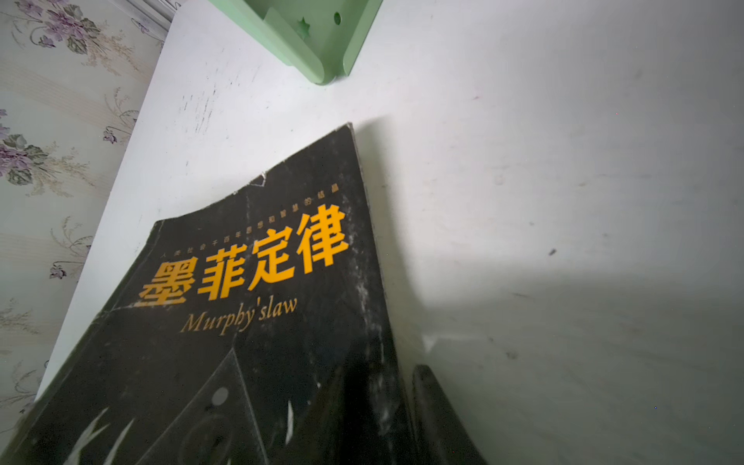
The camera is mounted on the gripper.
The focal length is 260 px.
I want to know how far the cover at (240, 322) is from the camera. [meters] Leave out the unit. 0.135
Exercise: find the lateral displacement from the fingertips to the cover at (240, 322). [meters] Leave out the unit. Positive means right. -0.069
